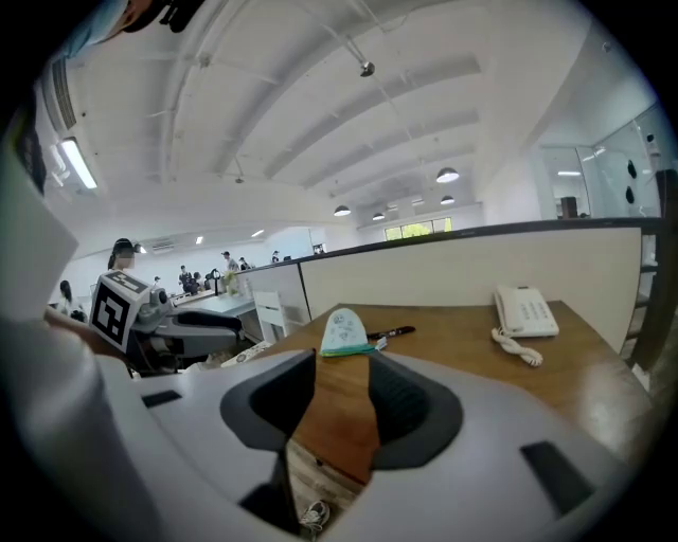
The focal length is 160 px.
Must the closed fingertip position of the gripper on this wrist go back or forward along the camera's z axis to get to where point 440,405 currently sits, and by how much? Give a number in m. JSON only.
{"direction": "back", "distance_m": 0.064}

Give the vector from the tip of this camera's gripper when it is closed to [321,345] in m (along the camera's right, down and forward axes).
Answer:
(-0.052, 0.189, 0.382)

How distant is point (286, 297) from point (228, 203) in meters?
3.90

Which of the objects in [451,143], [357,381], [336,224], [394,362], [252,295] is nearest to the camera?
[394,362]

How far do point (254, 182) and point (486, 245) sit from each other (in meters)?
5.10

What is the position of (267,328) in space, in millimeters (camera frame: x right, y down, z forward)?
(-571, 458, 1163)

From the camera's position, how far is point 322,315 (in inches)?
29.00

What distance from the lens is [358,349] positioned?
0.42 metres

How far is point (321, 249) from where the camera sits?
538.7 centimetres

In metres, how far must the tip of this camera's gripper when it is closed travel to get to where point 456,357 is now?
0.37

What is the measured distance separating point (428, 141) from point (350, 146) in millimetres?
1989

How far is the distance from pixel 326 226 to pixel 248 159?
3.17 meters

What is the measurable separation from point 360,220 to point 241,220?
4164 mm

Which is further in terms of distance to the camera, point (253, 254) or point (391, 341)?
point (253, 254)

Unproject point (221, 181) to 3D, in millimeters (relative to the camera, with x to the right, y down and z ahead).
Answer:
(-3026, -2304, 3245)

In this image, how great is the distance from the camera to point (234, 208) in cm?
358.3

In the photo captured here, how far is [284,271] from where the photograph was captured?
1.11m

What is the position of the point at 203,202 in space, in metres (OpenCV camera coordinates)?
(-3.350, -1.689, 3.067)

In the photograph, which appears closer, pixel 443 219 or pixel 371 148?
pixel 371 148

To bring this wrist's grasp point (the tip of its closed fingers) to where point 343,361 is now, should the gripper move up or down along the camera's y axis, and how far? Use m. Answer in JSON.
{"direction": "down", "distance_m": 0.189}

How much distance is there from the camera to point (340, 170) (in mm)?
4085

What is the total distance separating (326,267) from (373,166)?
460.1 cm

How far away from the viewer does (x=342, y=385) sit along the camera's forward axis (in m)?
0.31

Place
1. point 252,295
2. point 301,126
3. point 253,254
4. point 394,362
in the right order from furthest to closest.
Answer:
point 253,254
point 301,126
point 252,295
point 394,362

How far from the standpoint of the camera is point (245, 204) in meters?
3.75

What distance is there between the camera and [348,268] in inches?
31.36
